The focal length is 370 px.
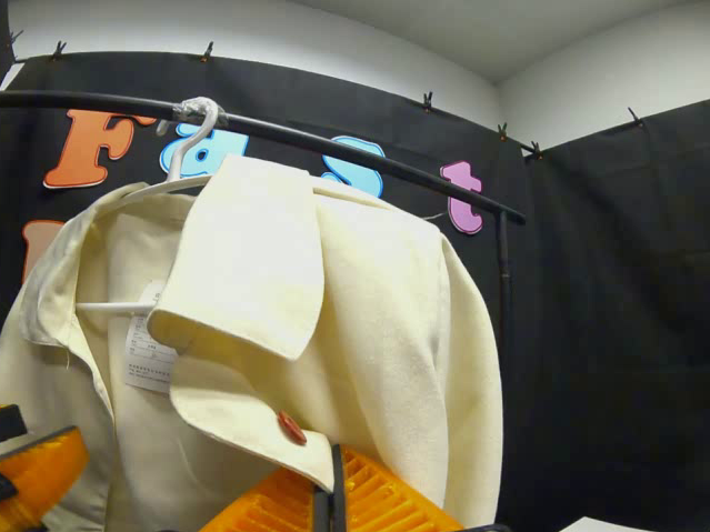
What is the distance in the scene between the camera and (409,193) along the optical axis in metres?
1.130

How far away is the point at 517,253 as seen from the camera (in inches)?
51.97

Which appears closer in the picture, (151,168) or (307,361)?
(307,361)

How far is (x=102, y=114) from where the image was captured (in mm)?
744

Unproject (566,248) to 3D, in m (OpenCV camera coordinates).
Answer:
(0.896, -0.096, 1.313)

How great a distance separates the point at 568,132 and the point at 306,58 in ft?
5.465

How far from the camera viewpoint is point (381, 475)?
0.344ft

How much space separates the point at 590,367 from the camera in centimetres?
107.4

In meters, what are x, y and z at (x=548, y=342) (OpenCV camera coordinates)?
(0.790, 0.337, 1.257)

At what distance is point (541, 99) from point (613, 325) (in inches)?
73.46

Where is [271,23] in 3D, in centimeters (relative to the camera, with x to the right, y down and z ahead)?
(-46.9, -174.1, 169.2)

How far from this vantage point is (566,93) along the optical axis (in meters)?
1.795

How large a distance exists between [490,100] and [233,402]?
10.001ft

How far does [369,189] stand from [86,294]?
3.051 ft

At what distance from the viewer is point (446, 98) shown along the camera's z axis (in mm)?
2184

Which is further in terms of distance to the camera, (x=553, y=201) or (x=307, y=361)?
(x=553, y=201)

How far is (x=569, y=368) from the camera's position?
1143 millimetres

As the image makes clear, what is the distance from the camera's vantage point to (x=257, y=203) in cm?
16.7

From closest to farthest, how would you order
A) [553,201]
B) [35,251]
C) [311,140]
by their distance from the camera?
[311,140], [35,251], [553,201]

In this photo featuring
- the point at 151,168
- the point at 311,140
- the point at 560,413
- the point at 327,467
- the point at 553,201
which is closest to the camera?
the point at 327,467

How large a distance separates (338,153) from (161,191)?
189 millimetres

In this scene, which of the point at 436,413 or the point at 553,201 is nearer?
the point at 436,413

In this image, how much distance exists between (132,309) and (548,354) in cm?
143.7
